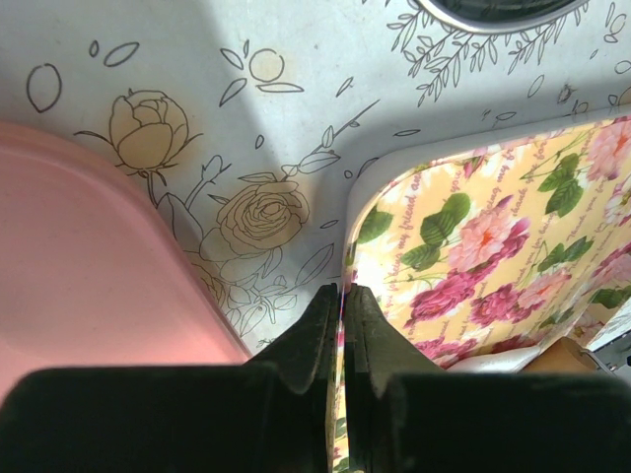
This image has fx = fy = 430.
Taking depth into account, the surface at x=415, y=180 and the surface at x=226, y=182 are 2.3 in apart.
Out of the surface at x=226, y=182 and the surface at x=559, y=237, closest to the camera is the surface at x=226, y=182.
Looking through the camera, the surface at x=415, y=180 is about 5.1 in away.
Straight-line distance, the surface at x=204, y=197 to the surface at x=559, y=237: 6.7 in.
